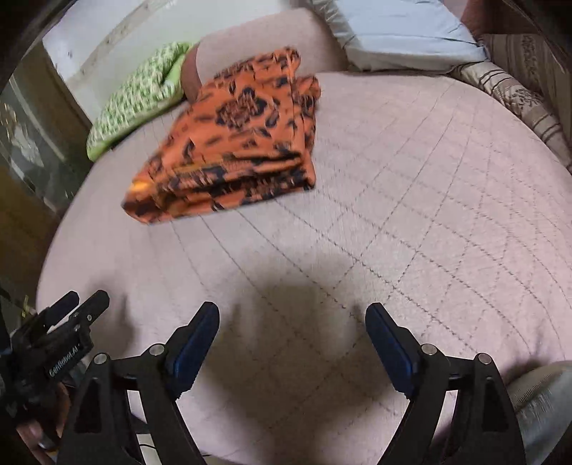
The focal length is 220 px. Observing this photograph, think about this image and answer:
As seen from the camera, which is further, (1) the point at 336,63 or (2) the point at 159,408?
(1) the point at 336,63

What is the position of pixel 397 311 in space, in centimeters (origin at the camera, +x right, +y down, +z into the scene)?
(7.7, 4.8, 13.7)

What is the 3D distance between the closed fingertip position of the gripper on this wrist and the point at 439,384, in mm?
94

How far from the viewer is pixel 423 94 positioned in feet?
0.864

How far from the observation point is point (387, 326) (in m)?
0.088

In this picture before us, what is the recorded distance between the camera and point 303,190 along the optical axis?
213 mm

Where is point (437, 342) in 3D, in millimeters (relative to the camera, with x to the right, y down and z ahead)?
(104, 69, 117)

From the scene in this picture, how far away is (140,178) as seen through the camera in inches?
8.93

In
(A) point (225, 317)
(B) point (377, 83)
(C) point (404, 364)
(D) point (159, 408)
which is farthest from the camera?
(B) point (377, 83)

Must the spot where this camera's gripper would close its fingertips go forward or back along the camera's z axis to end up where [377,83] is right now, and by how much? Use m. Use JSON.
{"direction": "forward", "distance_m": 0.174}

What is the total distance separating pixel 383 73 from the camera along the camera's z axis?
0.321m

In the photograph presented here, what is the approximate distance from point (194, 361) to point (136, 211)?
9.23 inches

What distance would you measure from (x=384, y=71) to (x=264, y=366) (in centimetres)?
53.8

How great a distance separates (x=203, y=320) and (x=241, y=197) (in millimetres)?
152

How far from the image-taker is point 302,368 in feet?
0.441

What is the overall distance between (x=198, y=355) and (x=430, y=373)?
9.4 centimetres

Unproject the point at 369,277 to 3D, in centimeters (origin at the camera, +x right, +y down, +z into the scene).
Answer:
(6.0, 2.6, 15.6)

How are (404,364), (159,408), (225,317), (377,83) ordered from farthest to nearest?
(377,83), (225,317), (404,364), (159,408)

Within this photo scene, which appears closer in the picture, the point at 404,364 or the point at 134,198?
the point at 404,364

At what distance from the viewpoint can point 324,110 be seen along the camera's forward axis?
28.8cm

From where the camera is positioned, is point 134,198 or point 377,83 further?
point 377,83

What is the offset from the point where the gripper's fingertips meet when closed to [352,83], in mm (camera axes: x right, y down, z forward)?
(118, -335, 192)

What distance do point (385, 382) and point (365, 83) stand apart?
0.442 metres

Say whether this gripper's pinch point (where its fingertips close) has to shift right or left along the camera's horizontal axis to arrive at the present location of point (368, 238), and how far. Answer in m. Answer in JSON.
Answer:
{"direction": "right", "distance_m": 0.063}

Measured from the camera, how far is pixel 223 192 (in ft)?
0.721

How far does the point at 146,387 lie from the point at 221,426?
0.116 m

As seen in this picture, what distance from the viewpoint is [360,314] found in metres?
0.144
